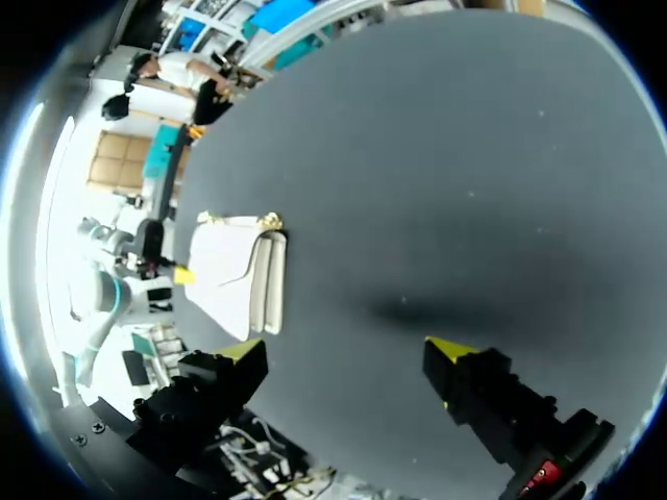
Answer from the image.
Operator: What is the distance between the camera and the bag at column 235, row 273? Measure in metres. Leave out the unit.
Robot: 0.235
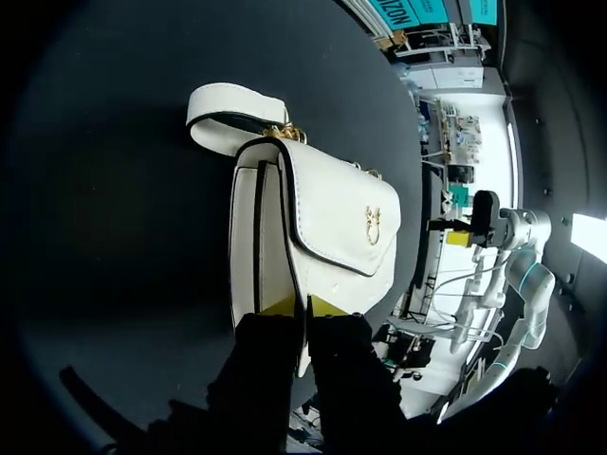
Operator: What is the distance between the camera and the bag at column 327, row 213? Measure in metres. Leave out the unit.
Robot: 0.118
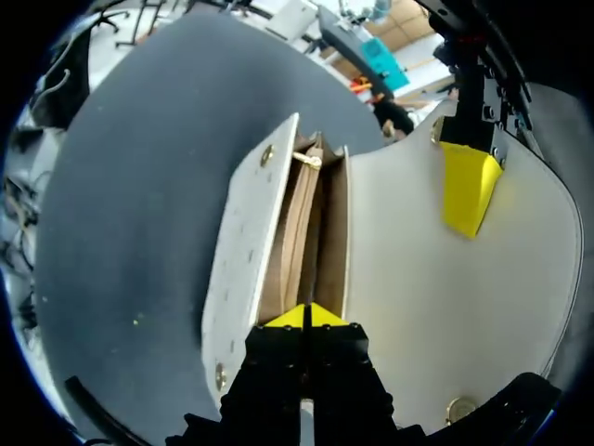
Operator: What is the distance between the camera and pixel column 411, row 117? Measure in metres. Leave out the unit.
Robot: 1.500
